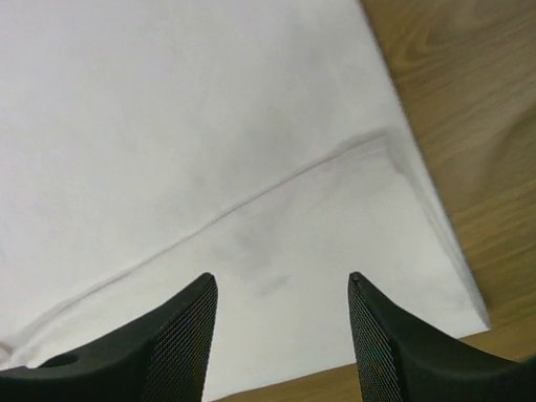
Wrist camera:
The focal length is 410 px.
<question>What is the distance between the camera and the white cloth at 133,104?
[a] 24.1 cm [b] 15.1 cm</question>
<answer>a</answer>
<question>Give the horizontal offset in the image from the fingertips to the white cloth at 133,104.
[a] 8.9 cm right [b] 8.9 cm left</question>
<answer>b</answer>
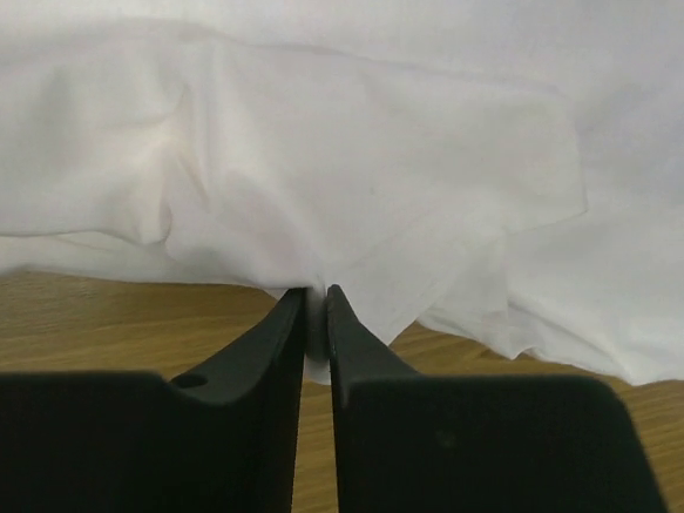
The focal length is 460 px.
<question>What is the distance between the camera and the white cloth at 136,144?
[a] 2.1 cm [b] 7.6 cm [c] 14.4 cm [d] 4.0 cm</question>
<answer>c</answer>
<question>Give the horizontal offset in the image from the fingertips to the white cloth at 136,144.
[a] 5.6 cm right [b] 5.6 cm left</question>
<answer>b</answer>
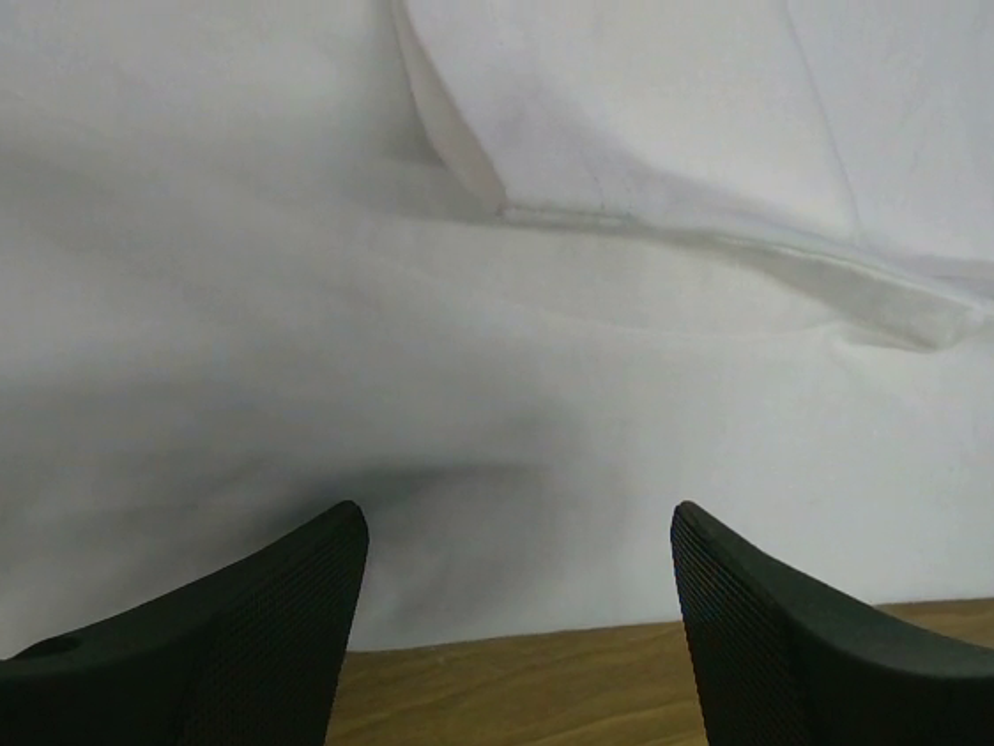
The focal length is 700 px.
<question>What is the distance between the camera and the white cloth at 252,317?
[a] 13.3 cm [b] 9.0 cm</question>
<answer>a</answer>
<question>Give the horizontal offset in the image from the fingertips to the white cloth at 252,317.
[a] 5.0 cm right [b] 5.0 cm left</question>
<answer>b</answer>
